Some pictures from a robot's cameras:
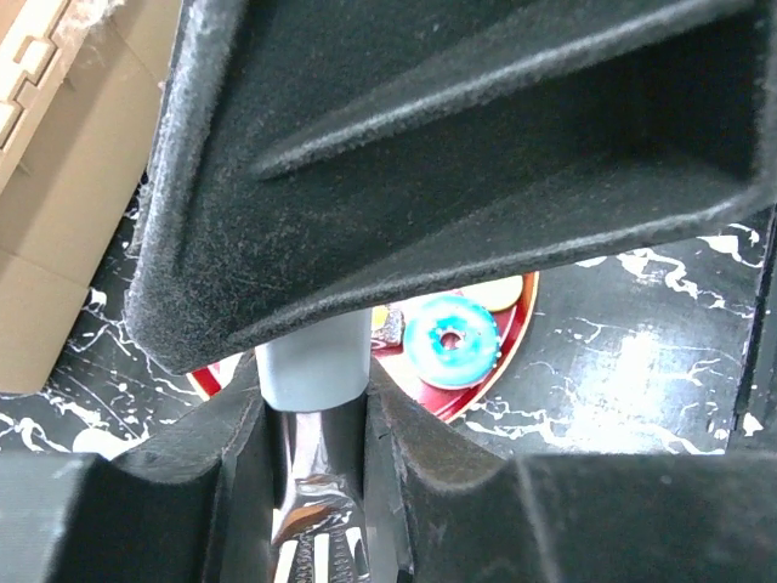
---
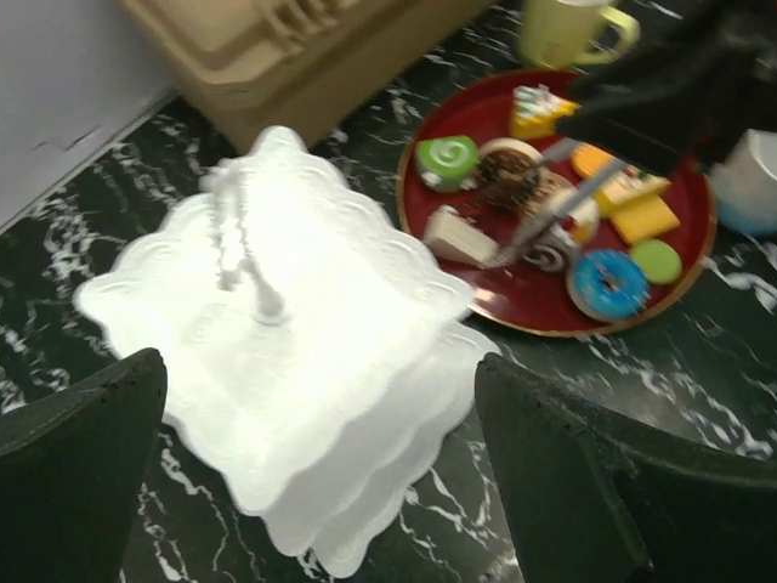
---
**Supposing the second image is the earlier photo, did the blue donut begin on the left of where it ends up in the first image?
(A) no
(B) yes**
A

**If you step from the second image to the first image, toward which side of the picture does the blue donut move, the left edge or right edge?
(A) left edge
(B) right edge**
A

